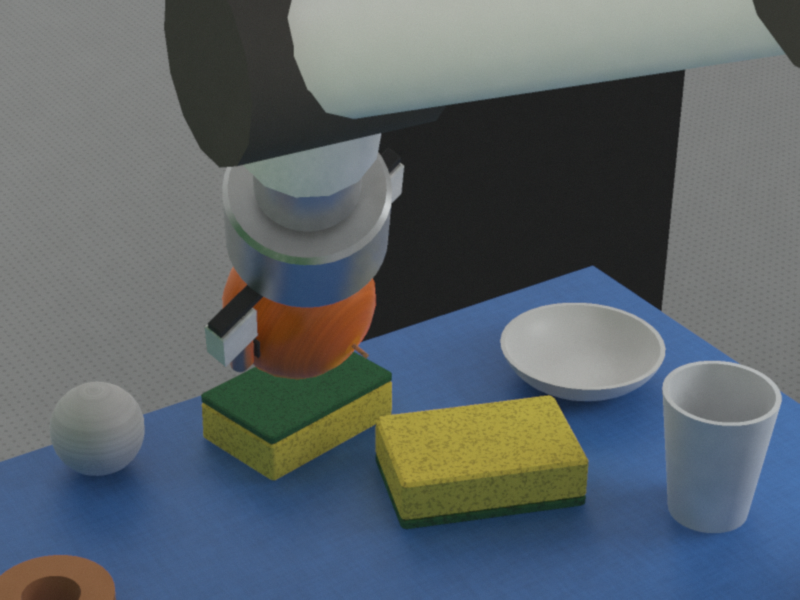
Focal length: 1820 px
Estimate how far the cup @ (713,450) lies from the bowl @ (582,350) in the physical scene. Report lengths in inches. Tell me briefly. I get 8.5 inches.
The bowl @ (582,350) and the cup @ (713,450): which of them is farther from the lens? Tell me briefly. The bowl is more distant.
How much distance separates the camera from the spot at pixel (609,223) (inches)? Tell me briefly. 109.0 inches.
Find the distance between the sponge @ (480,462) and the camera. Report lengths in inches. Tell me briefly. Around 42.0 inches.
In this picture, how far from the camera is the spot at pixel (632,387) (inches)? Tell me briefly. 45.7 inches from the camera.
